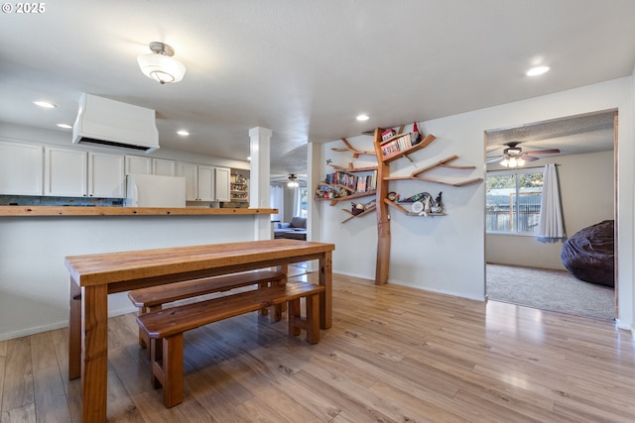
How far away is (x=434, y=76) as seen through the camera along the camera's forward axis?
2516 mm

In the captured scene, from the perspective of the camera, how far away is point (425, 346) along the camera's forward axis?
2162 mm

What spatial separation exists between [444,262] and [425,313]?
0.99 m

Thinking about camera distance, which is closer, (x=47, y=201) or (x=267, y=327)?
(x=267, y=327)

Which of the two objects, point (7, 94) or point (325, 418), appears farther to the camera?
point (7, 94)

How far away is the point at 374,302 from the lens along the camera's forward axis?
10.5 feet

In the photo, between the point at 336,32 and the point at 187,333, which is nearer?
the point at 336,32

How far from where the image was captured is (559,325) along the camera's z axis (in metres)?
2.62

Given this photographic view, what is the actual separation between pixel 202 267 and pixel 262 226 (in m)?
2.12

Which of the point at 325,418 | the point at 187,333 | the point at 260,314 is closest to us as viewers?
the point at 325,418

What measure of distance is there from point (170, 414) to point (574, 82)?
13.2 ft

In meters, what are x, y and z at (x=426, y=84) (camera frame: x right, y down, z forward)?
(1.03, -1.20, 2.68)

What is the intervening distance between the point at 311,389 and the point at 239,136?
3.85m

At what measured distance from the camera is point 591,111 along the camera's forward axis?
2670 mm

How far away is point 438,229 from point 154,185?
4358mm

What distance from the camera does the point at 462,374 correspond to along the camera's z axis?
1.78 meters

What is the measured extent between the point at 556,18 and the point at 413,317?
2.51 m

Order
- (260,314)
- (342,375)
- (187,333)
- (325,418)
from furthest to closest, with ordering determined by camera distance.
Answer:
1. (260,314)
2. (187,333)
3. (342,375)
4. (325,418)

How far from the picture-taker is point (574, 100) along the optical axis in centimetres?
275

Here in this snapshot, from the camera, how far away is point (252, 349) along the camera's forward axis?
2.11m

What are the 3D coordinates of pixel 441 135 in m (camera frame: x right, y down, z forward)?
(1.59, -0.98, 3.62)

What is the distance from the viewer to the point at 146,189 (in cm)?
447

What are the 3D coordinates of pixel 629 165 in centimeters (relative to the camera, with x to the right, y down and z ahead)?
(275, -40, 248)
